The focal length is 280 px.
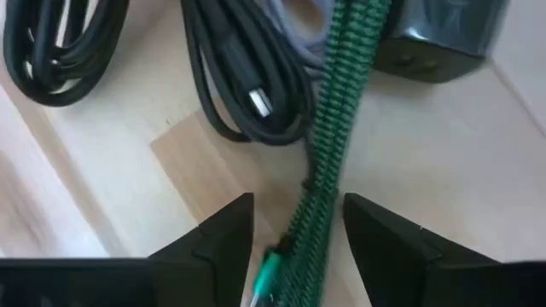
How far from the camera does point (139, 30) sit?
0.384 ft

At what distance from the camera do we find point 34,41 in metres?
0.091

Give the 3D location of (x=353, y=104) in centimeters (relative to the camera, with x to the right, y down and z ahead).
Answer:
(2.5, -1.6, 8.7)

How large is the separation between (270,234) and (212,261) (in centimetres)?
5.9

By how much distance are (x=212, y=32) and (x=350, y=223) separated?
0.266ft

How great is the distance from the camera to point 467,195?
107mm

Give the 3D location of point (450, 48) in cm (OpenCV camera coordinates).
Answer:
(4.9, -3.0, 7.7)

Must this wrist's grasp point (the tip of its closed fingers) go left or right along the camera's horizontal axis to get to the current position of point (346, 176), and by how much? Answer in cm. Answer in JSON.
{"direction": "right", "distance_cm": 1.8}

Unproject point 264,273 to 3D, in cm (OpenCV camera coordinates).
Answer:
(-0.4, 4.6, 10.8)

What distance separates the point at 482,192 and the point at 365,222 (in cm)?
5.6

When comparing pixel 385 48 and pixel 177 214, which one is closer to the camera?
pixel 385 48

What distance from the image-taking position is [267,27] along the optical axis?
92 mm

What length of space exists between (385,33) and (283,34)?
3.5 cm

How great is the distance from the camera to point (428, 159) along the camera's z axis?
0.353 ft

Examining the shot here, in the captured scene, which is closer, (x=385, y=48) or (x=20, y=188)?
(x=385, y=48)

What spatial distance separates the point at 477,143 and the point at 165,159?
4.92 inches

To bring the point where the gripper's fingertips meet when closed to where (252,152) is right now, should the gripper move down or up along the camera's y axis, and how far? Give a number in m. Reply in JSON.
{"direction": "up", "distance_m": 0.020}

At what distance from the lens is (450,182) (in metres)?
0.107

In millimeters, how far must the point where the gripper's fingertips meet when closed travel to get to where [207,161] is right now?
42

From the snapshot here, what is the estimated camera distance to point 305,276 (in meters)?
0.103

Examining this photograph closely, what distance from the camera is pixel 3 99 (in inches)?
4.88

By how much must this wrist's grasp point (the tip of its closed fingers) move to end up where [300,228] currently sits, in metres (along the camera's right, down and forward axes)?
(-0.001, 0.008, -0.008)

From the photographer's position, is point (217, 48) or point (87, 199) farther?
point (87, 199)

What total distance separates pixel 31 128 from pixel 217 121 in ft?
0.298

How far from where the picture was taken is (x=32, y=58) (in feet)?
0.308
